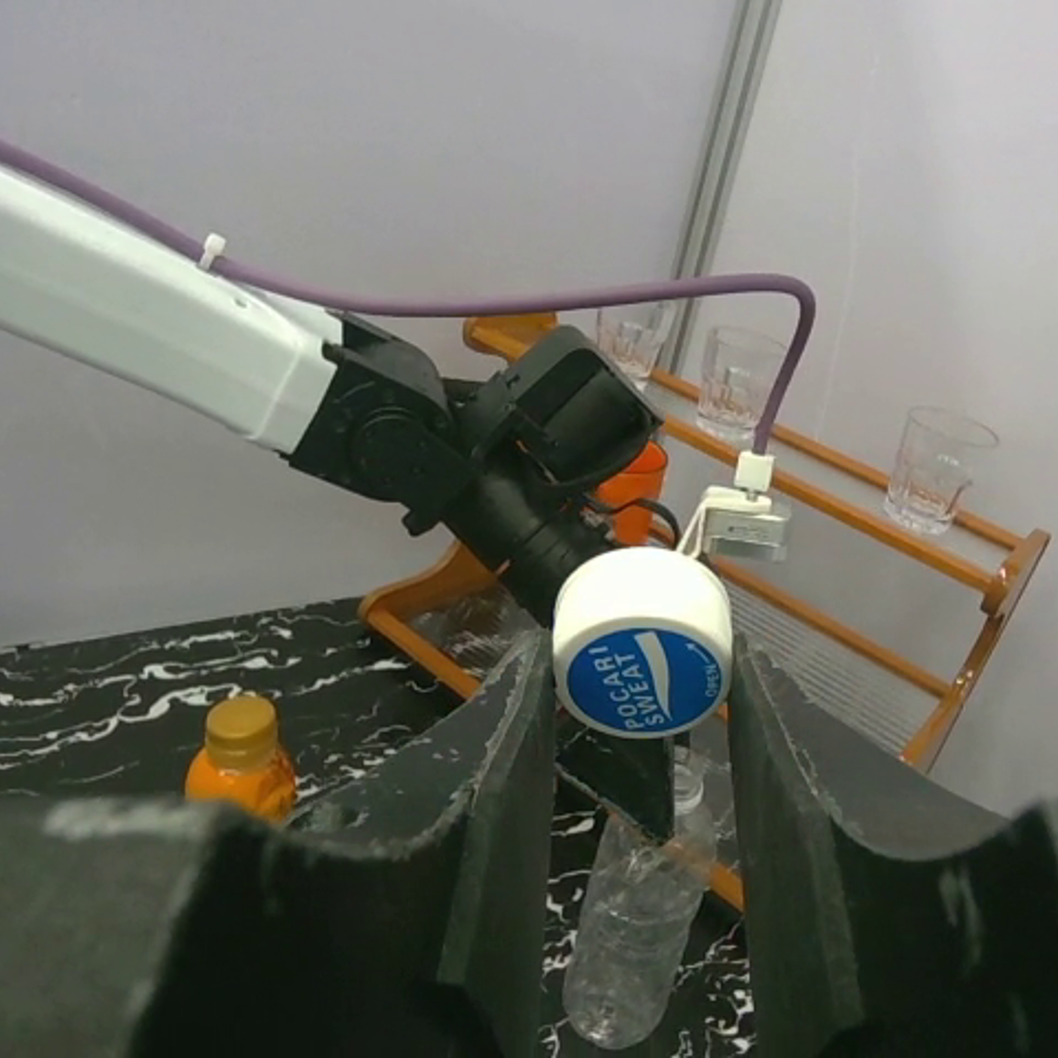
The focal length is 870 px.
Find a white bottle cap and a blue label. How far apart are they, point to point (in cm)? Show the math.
White bottle cap: pixel (640, 638), depth ≈ 12.6 cm
Blue label: pixel (644, 682), depth ≈ 13.0 cm
Offset in the image plane ≈ 0.7 cm
Depth offset = 13.0 − 12.6 = 0.4 cm
Total distance = √(offset in the image plane² + depth offset²) = √(0.7² + 0.4²) = 0.8 cm
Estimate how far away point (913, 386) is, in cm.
78.1
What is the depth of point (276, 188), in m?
0.695
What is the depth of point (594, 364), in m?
0.423
